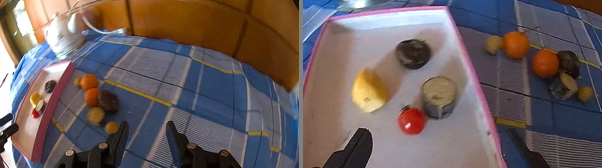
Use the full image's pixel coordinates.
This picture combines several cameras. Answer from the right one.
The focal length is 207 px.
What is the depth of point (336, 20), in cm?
28.5
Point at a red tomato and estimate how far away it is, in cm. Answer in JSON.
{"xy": [411, 120], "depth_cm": 18.4}
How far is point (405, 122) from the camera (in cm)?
18.4
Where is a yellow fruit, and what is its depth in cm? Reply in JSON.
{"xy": [370, 91], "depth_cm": 20.0}
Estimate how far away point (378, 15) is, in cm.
29.7
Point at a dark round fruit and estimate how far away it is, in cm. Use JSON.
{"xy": [413, 54], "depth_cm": 24.3}
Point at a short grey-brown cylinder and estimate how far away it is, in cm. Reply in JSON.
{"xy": [439, 97], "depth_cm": 19.7}
